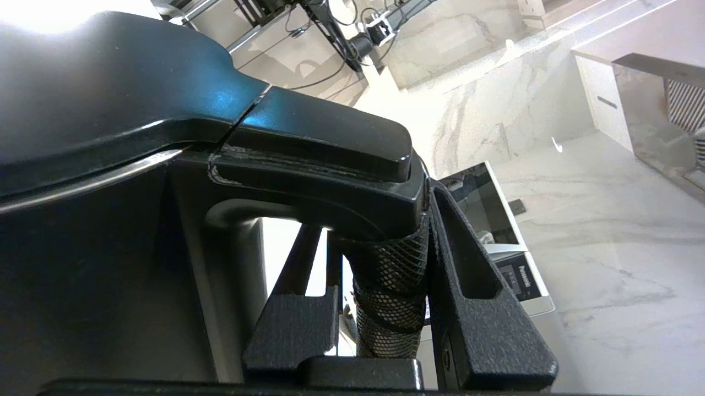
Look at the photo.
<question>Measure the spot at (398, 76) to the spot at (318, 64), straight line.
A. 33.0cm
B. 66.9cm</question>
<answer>B. 66.9cm</answer>
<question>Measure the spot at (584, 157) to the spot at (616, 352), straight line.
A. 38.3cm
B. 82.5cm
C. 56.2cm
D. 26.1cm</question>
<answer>B. 82.5cm</answer>
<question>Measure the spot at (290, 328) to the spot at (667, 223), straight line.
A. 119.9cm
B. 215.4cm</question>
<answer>A. 119.9cm</answer>
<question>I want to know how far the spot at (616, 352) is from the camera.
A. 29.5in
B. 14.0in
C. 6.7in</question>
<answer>A. 29.5in</answer>
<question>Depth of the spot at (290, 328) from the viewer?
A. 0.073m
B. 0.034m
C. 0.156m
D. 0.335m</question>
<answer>A. 0.073m</answer>
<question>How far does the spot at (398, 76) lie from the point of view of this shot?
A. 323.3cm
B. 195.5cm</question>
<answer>B. 195.5cm</answer>
